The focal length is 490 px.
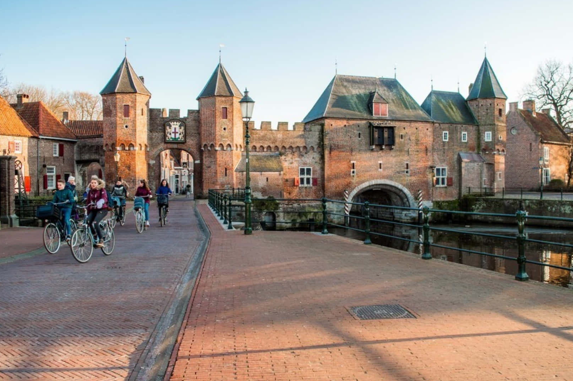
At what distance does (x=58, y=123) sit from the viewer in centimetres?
4076

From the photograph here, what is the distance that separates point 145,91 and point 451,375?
125ft

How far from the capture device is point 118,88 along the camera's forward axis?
3728 cm

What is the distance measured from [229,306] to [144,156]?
114 ft

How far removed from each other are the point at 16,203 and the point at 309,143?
2687cm

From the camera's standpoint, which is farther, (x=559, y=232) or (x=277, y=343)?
(x=559, y=232)

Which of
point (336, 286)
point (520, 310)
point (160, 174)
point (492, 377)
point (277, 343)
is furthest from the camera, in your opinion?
point (160, 174)

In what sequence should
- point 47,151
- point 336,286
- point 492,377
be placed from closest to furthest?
point 492,377 < point 336,286 < point 47,151

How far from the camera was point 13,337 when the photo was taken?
15.2 feet

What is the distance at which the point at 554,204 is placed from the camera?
3272 cm

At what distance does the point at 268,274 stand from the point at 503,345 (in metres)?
3.92

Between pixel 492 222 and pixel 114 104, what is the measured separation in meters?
29.5

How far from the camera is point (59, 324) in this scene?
198 inches

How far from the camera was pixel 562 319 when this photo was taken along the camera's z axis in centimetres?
489

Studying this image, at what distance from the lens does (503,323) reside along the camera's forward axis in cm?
478

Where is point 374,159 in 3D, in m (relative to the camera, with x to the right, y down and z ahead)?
(7.51, -2.60, 41.79)

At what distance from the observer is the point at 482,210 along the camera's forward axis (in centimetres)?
3766

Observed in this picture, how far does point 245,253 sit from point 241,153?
3076 centimetres

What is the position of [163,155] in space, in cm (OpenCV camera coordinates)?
(-1377, -391, 5539)

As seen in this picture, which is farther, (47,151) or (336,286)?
(47,151)

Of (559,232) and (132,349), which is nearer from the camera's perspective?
(132,349)

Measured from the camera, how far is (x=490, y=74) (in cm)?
4440

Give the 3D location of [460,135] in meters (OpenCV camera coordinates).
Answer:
(15.63, -5.00, 44.26)
